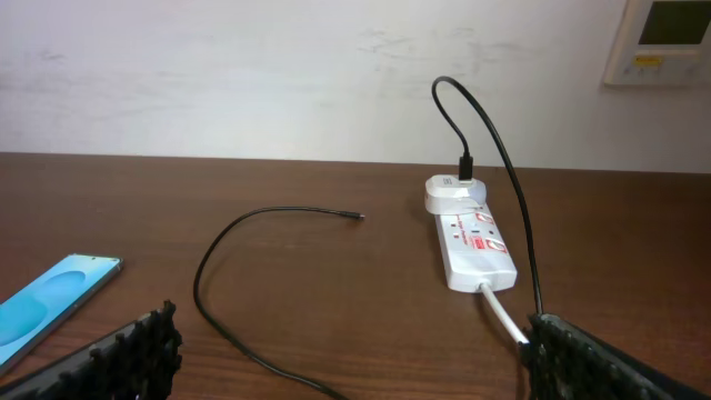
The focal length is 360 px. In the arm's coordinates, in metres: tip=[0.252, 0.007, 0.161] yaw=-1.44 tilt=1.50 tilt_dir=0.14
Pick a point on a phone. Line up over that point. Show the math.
Phone: at (42, 305)
Where the gripper would land: below the image
Offset right in the image: about -0.284 m
Offset up in the image: about 0.167 m
Image right, in the arm's axes = (cos(yaw), sin(yaw)) = (cos(-1.44), sin(-1.44)) = (0.130, -0.991)
Image up, in the arm's axes = (-sin(yaw), cos(yaw)) = (0.991, 0.130)
Move = offset right * image right + offset up * image up = -0.284 * (0.130, -0.991) + 0.167 * (0.991, 0.130) = (0.129, 0.303) m
Target = tip + move = (0.252, 0.007) + (0.129, 0.303) = (0.381, 0.310) m
Length of the move = sqrt(0.129^2 + 0.303^2) = 0.329 m
Lined up to begin with (within 0.02 m)? 0.329 >= 0.02, so no
